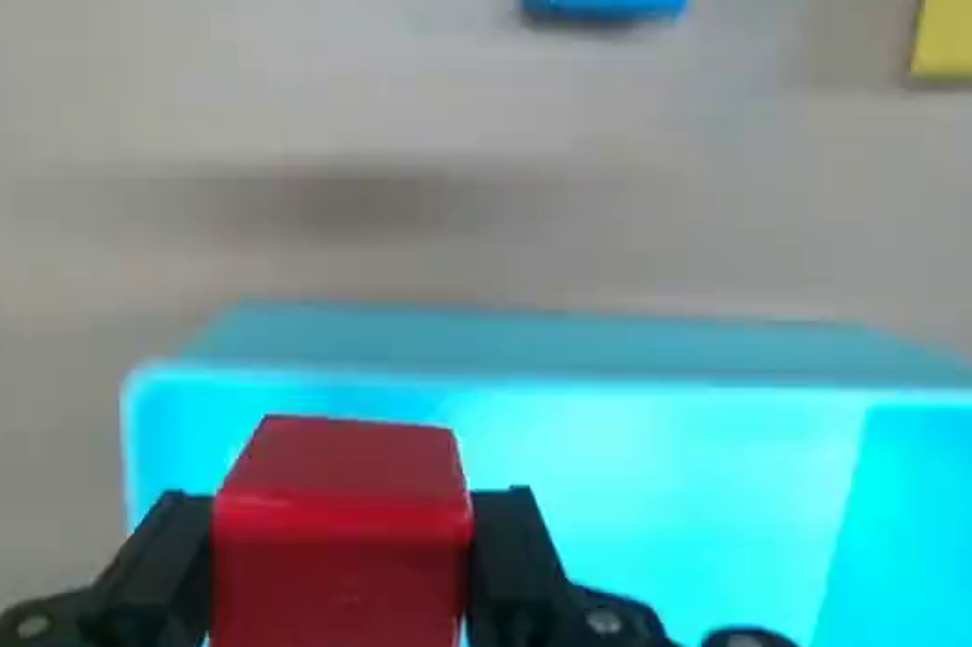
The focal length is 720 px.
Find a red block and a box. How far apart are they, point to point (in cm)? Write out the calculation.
Red block: pixel (340, 517), depth ≈ 11.8 cm
Box: pixel (780, 476), depth ≈ 34.4 cm
Gap across the image ≈ 20.1 cm
Depth gap = 34.4 - 11.8 = 22.6 cm
Straight-line distance = sqrt(gap across the image^2 + depth gap^2) = sqrt(20.1^2 + 22.6^2) = 30.2 cm
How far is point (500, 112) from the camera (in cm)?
29.8
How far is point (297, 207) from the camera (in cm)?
30.7
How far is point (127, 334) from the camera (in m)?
0.321
